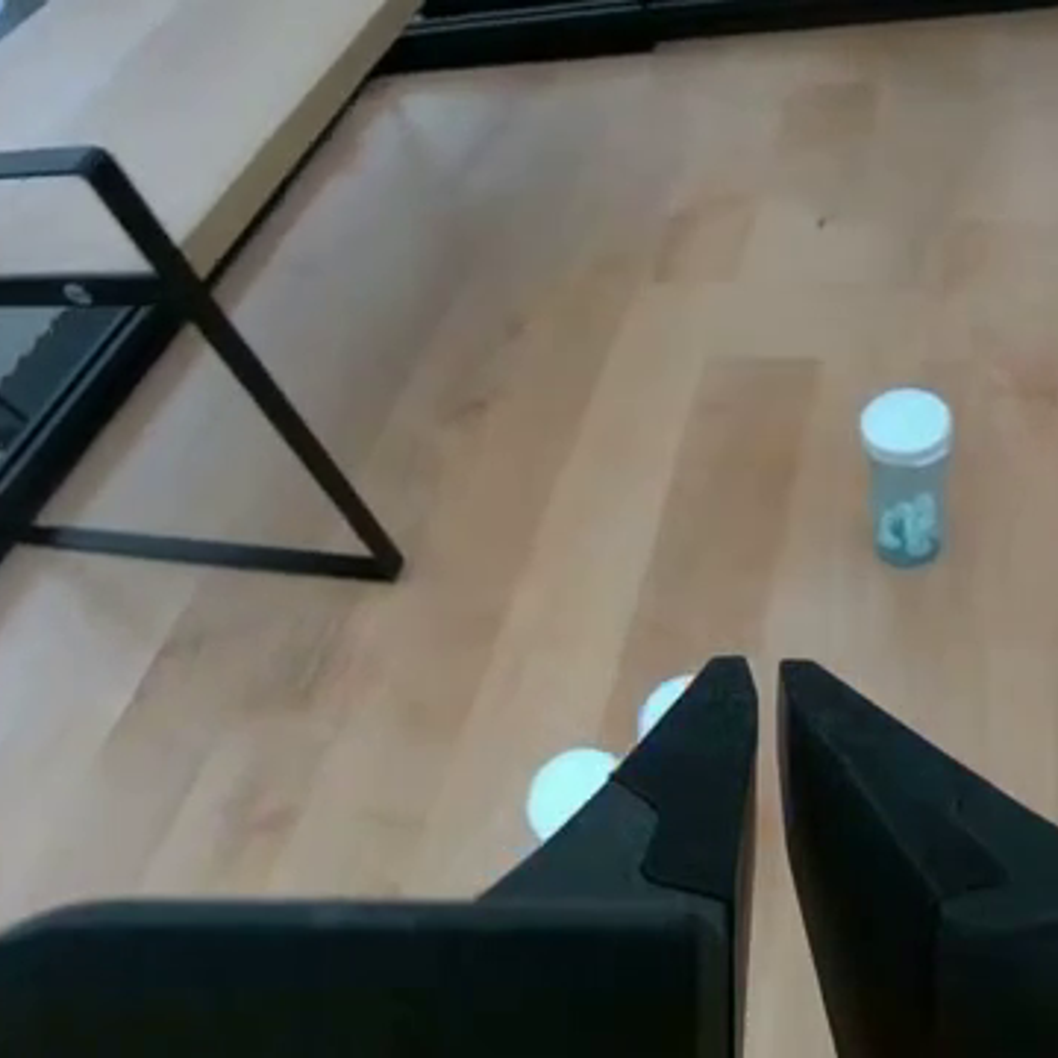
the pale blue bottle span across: 22 mm.
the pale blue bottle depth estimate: 282 mm.
